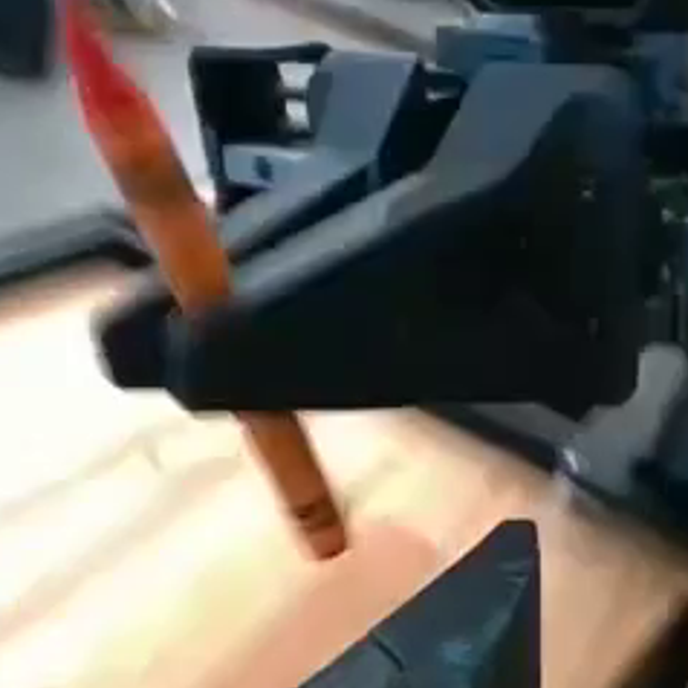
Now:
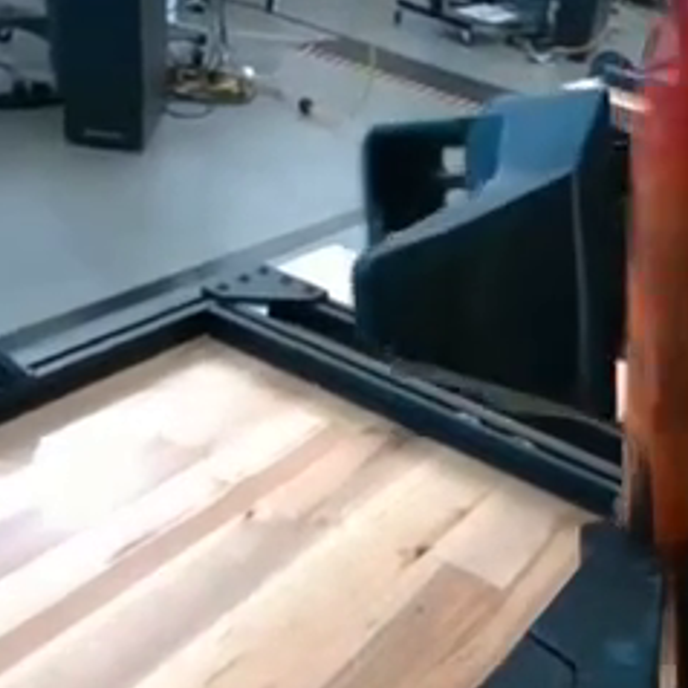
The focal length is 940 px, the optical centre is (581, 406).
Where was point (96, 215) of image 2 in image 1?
out of view
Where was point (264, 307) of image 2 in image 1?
hidden
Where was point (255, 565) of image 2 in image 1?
[156, 511]
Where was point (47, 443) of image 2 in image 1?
out of view
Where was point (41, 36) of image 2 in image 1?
out of view
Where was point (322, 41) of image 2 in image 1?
out of view
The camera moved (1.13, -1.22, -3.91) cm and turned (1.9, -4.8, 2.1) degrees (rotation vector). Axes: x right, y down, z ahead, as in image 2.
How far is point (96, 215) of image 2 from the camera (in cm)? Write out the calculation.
Same point in image 1: out of view, so can't triangulate
Estimated depth ~ 275.7 cm
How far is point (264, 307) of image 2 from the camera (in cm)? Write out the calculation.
Same point in image 1: hidden, so can't triangulate
Estimated depth ~ 62.5 cm
